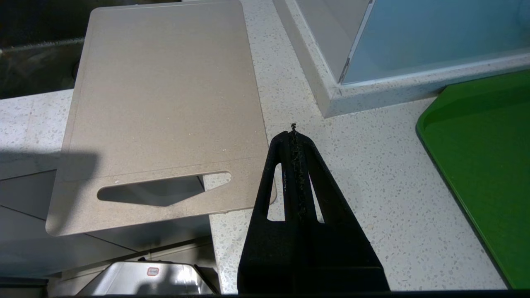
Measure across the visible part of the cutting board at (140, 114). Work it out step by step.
Actual span ≈ 25.0 cm
Opposite edges: (67, 123), (259, 100)
Apparent span = √((259 - 67)² + (123 - 100)²) = 193 px
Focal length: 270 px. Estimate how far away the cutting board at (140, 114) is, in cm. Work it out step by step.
Depth = focal length × actual span / apparent span = 270 × 25.0 / 193 = 35.0 cm
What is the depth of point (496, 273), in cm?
26.9
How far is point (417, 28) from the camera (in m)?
0.276
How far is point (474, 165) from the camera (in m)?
0.324
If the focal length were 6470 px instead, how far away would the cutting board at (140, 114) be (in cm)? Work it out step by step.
Depth = focal length × actual span / apparent span = 6470 × 25.0 / 193 = 838.1 cm
